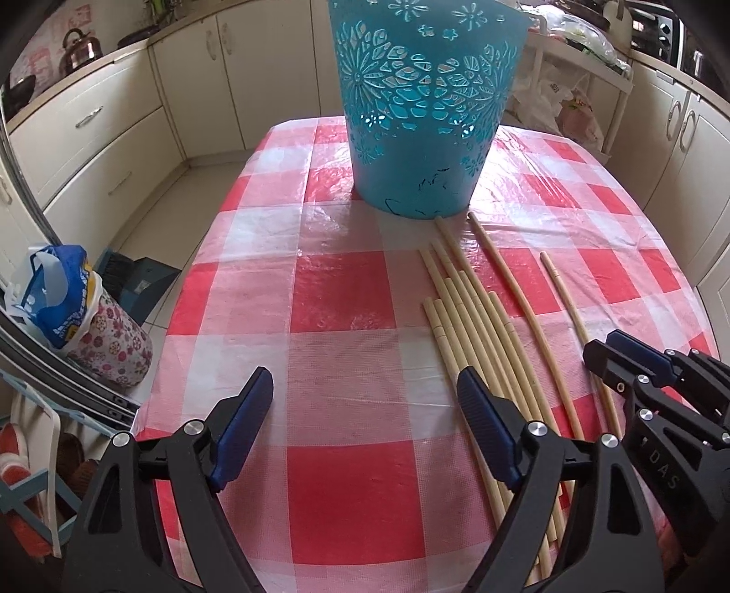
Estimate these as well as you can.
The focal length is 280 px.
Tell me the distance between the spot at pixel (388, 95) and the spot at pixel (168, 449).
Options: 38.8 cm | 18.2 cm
18.2 cm

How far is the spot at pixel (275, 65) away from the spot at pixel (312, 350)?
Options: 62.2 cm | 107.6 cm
107.6 cm

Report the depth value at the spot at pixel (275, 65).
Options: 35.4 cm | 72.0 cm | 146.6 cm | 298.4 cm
72.0 cm

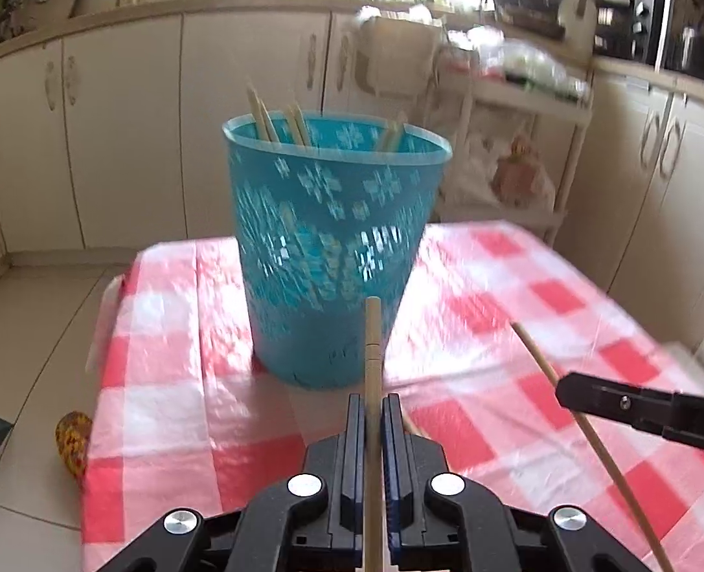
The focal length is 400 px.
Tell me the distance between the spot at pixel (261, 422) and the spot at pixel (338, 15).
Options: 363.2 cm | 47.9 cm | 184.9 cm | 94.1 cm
94.1 cm

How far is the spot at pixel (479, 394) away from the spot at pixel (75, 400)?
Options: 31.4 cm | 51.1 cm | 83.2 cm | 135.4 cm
83.2 cm

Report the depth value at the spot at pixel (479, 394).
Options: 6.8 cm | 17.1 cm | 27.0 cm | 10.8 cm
27.0 cm

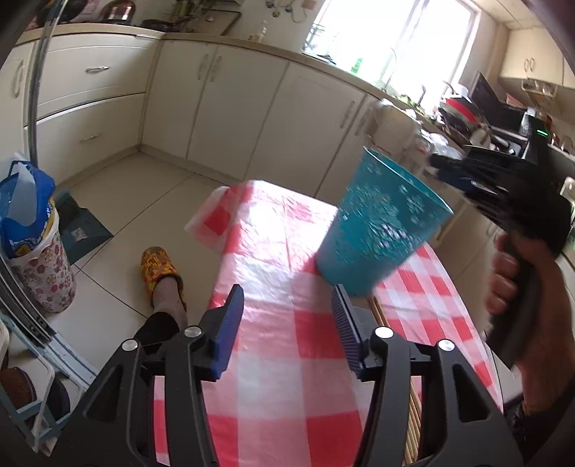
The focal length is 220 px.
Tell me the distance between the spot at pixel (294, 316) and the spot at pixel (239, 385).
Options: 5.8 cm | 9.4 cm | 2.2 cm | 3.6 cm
9.4 cm

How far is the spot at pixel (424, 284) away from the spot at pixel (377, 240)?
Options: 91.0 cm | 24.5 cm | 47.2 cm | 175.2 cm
24.5 cm

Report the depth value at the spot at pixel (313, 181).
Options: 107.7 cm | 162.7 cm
107.7 cm

